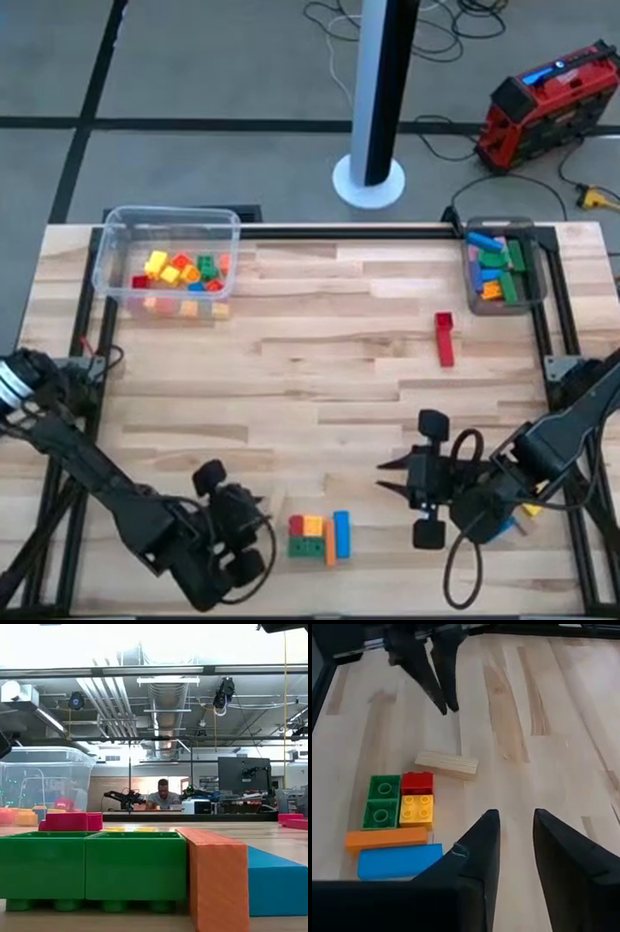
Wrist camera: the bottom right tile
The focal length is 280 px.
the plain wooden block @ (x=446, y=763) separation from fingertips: 0.24m.
